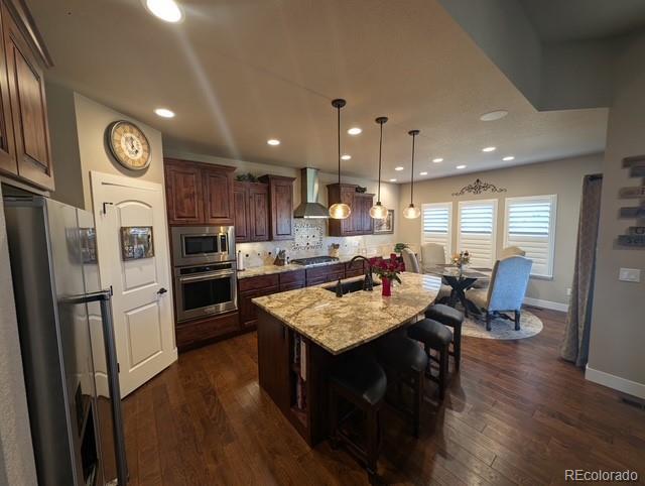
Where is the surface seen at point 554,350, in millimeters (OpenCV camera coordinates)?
(2877, 1329, 3008)

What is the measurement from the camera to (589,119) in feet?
8.30

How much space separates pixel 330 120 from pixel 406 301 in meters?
1.92

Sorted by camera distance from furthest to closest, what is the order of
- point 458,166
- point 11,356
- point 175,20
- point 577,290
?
point 458,166 → point 577,290 → point 175,20 → point 11,356

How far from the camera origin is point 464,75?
5.62 ft

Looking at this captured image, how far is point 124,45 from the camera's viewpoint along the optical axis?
1.39 meters

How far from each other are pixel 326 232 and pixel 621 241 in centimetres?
403

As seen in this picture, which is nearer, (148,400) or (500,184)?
(148,400)

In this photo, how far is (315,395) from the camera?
1759mm

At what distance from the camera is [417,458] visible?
1.66 meters

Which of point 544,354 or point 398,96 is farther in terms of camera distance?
point 544,354

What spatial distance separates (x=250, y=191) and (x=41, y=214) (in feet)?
10.8

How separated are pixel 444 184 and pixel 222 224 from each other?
4.93 meters

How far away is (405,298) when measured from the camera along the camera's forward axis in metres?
2.34

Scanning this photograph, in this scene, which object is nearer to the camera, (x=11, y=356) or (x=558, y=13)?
(x=11, y=356)

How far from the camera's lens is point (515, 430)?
1.87m

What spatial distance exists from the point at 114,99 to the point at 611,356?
197 inches

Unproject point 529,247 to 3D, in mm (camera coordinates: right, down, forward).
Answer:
(3834, 84, 4496)

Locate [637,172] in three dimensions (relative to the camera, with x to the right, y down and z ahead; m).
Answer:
(2.73, -0.61, 2.11)

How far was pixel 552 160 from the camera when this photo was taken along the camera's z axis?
418cm

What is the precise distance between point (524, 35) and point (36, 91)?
10.7 ft

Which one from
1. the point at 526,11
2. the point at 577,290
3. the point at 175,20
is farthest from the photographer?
the point at 577,290

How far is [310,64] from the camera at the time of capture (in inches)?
61.9
